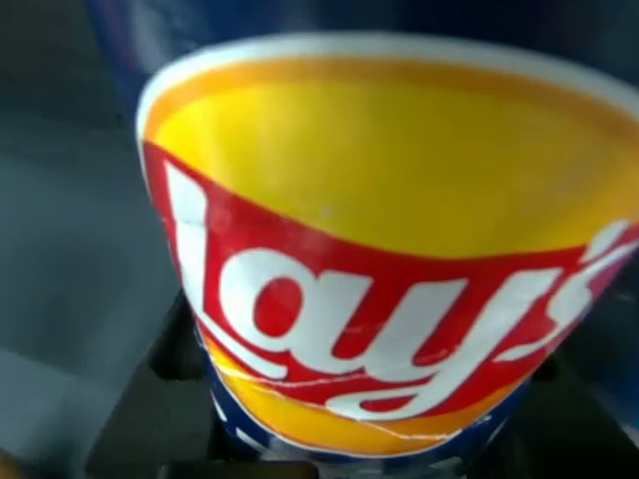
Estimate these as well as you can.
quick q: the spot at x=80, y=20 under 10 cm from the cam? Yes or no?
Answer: No.
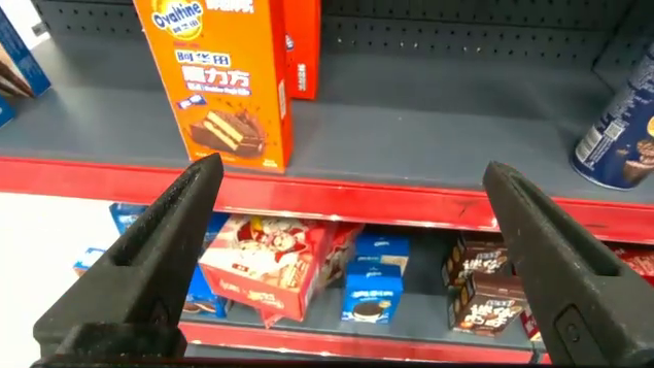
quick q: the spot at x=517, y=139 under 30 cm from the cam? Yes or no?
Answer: No.
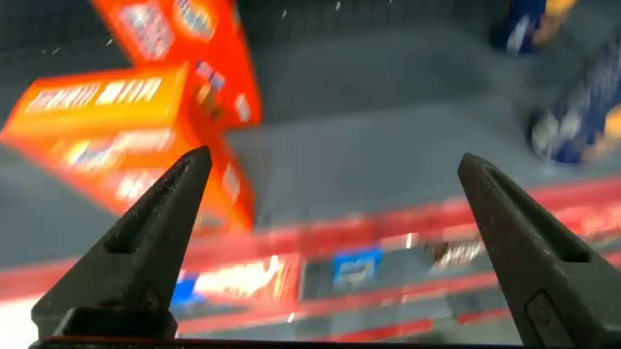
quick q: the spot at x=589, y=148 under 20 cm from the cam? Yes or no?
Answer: No.
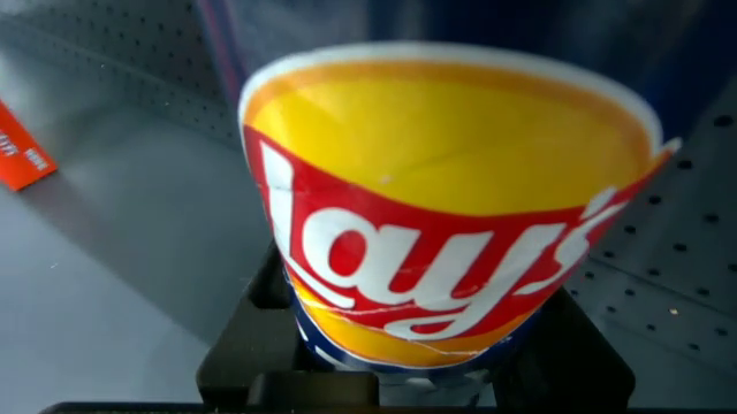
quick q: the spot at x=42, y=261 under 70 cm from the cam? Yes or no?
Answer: Yes.
